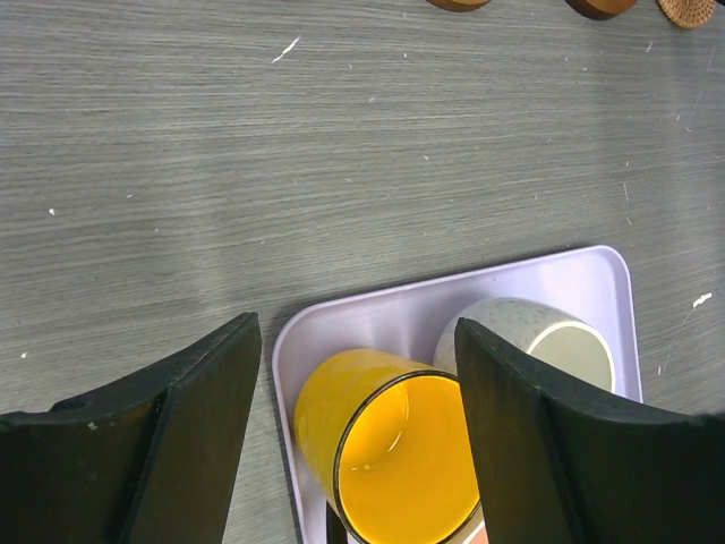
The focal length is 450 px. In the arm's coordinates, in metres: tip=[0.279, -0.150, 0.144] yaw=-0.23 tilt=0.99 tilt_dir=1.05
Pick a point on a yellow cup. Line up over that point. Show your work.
Yellow cup: at (381, 431)
Going straight down, the gripper lands at: (271, 310)
Gap right in the picture ≈ 0.068 m
Gap up in the picture ≈ -0.075 m
Picture right, in the arm's axes = (cos(yaw), sin(yaw)) = (cos(-0.23), sin(-0.23)) = (0.974, -0.228)
Picture up, in the arm's axes = (-sin(yaw), cos(yaw)) = (0.228, 0.974)
Move = gap right · picture right + gap up · picture up = 0.068 · (0.974, -0.228) + (-0.075) · (0.228, 0.974) = (0.049, -0.089) m
New position = tip + move = (0.279, -0.150) + (0.049, -0.089) = (0.328, -0.239) m
Length of the move = √(0.049² + (-0.089)²) = 0.102 m
Lined up to begin with (within 0.02 m)? 0.102 ≥ 0.02, so no
